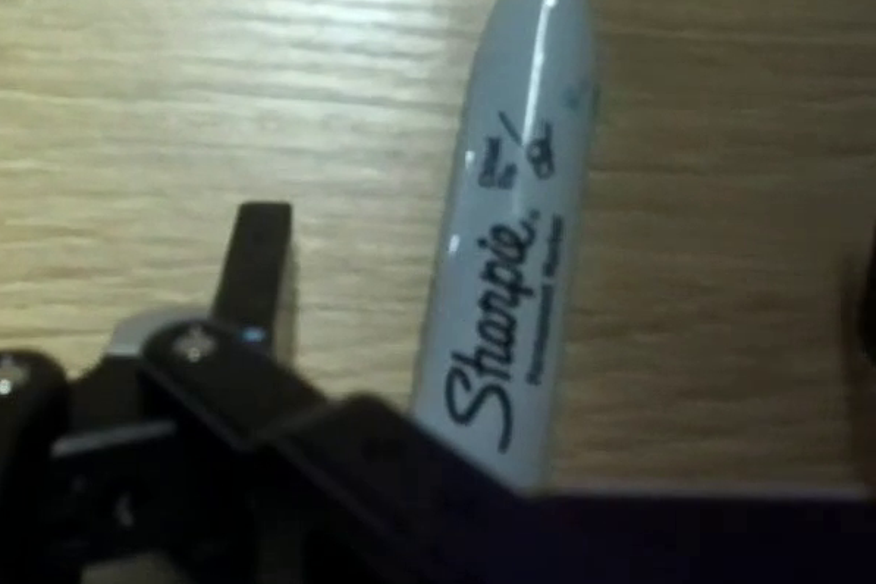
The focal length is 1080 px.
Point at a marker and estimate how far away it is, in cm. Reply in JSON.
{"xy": [487, 374], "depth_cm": 15.8}
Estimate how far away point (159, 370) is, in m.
0.111
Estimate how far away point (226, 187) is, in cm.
16.9
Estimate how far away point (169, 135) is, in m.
0.170
